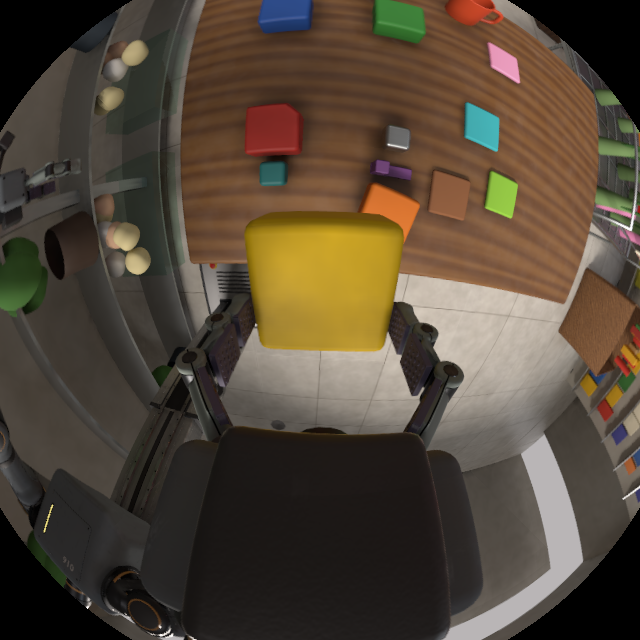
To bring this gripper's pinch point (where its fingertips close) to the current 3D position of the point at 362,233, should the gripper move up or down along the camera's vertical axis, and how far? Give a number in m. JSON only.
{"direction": "up", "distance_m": 0.043}

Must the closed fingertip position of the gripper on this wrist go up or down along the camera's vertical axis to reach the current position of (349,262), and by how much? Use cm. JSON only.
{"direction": "up", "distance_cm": 2.9}

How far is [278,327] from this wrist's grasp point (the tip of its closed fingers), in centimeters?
2.9

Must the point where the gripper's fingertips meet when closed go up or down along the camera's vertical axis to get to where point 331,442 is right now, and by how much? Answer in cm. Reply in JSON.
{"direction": "down", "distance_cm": 1.8}

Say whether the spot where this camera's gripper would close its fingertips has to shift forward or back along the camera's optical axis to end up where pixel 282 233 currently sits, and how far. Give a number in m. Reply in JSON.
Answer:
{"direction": "back", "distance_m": 0.032}

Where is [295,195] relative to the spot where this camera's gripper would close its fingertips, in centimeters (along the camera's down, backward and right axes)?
(-22.0, -21.4, -4.5)

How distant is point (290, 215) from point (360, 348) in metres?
0.096

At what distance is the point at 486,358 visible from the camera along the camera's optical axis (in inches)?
63.38

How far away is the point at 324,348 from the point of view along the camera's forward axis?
0.150 m

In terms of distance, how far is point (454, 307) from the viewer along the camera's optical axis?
4.436ft

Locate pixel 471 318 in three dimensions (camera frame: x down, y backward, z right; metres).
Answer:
(-0.011, -1.392, 1.120)

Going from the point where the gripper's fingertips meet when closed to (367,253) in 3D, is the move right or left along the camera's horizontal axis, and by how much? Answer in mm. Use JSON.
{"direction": "right", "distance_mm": 24}

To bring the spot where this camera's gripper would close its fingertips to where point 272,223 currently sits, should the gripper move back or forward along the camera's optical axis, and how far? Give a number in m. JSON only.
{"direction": "back", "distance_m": 0.032}

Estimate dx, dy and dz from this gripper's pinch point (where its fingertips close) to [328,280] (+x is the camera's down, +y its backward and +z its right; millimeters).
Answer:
(-21, 18, 3)

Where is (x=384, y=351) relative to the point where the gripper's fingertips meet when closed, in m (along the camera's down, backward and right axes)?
(0.233, -1.450, 0.474)

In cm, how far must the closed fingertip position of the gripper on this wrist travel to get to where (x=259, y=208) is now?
32.6

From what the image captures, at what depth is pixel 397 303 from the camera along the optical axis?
0.137 m

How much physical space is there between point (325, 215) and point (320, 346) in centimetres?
8.3

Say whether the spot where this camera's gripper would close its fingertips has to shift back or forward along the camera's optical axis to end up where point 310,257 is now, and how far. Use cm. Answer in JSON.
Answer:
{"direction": "back", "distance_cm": 2.5}

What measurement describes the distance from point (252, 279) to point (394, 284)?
3.24 inches
